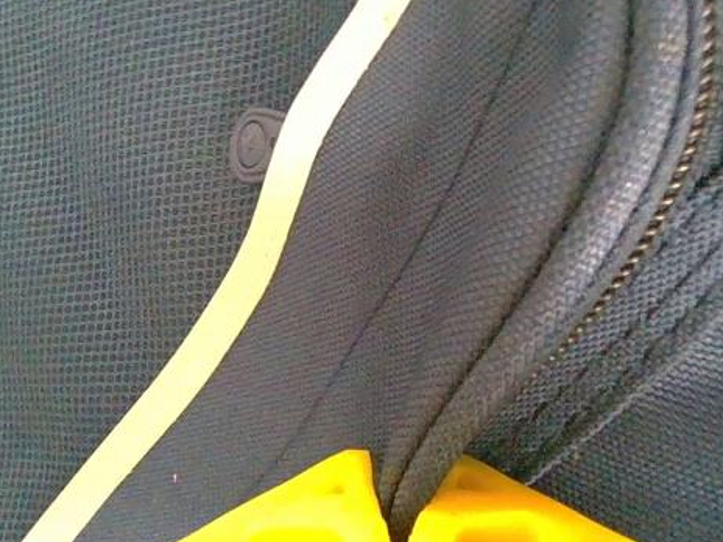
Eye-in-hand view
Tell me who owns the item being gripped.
Can't tell from the photo.
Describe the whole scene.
A close-up shows dark fabric, probably part of a bag, with a mesh panel on the left and a zipper on the right. A pale strip curves across the fabric, and gripper fingers at the bottom edge are pinching a fold of it.
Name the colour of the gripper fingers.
Bright yellow.
Relative to the camera, is the student bag at (123, 198) nearer than the spot at (631, 92)?
nope
